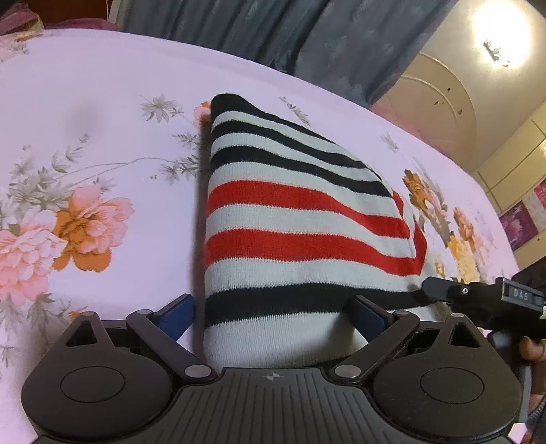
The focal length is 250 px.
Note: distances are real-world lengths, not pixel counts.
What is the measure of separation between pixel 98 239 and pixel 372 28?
1538mm

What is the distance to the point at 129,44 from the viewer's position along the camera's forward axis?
0.219 m

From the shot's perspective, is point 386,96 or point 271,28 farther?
point 386,96

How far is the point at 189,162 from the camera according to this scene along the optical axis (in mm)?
199

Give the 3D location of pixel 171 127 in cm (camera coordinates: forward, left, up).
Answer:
(20.7, 9.3, 9.9)

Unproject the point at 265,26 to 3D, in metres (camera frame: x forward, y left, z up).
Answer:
(0.972, 0.035, 1.062)

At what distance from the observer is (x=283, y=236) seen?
5.44 inches

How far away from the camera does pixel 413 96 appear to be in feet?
4.328

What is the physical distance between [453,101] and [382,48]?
2.456 ft

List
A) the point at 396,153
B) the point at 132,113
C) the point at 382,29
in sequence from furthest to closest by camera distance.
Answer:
the point at 382,29
the point at 396,153
the point at 132,113

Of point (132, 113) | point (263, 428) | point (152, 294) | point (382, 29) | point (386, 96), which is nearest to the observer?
point (263, 428)

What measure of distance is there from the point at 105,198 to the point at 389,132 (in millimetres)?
450

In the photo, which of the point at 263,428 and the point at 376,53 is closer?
the point at 263,428

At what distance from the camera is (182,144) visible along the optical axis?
0.204 meters

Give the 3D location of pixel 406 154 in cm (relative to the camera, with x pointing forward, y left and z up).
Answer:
(38.3, -23.3, 14.0)

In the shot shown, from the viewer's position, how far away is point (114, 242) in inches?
5.61

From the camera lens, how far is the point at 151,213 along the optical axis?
6.41 inches

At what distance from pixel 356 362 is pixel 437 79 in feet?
6.216

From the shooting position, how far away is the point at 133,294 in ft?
0.432

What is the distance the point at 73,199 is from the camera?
0.142 m

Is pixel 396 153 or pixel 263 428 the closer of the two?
pixel 263 428

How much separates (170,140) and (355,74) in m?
1.430

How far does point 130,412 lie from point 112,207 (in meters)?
0.149
